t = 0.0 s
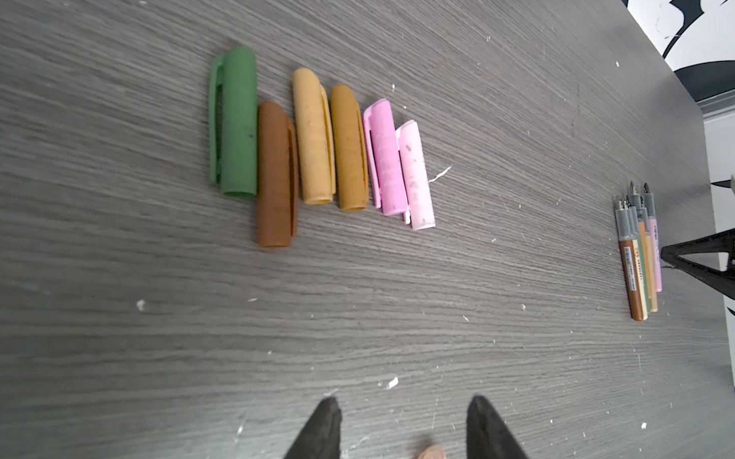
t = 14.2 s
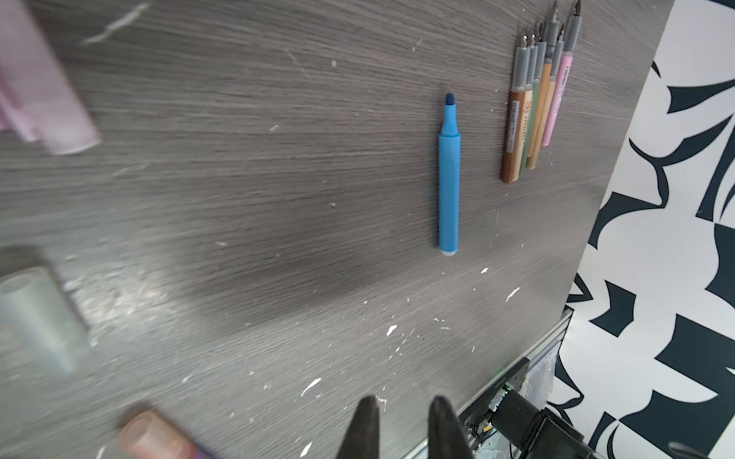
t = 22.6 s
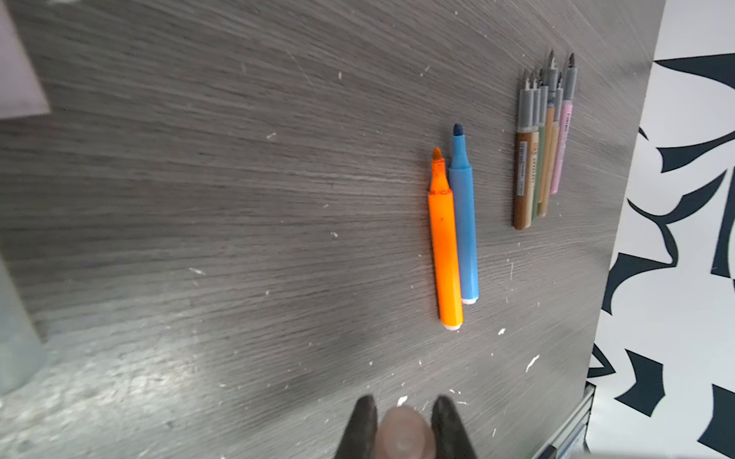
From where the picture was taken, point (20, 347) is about 4.3 in away.
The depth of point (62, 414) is 4.7 in.
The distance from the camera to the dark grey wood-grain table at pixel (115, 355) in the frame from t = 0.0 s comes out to 4.9 in.
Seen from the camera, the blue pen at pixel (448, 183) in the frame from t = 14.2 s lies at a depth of 9.6 in.
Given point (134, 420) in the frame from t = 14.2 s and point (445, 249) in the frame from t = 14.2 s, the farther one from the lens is point (445, 249) in the frame from t = 14.2 s.
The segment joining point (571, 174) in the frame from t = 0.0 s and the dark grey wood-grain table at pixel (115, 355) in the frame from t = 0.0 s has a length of 13.4 in.
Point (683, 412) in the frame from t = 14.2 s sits 22.6 in from the camera.
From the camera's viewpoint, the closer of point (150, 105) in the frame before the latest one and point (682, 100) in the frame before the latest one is point (150, 105) in the frame before the latest one.
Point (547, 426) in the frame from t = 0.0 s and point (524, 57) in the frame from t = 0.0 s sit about 11.0 in from each other.
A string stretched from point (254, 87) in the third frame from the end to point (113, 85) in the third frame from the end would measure 1.9 in.
